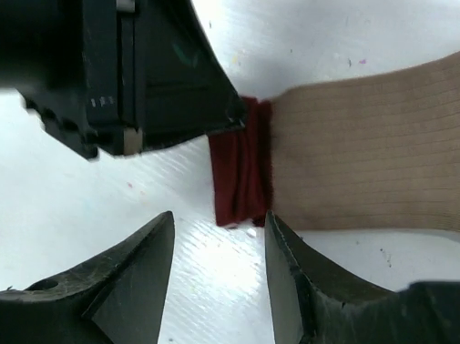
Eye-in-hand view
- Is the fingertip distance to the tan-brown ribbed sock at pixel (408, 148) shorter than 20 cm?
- Yes
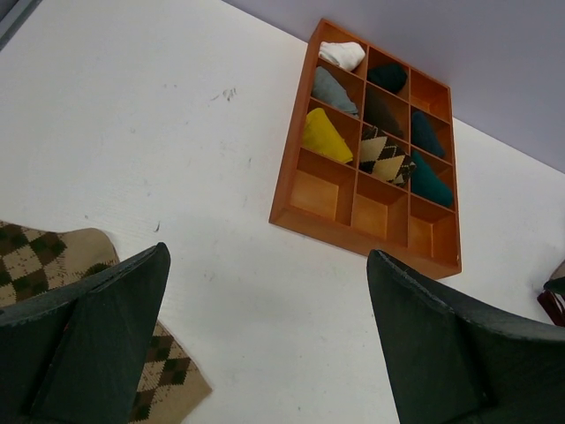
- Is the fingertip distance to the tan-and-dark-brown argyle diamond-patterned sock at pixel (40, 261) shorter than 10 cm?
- No
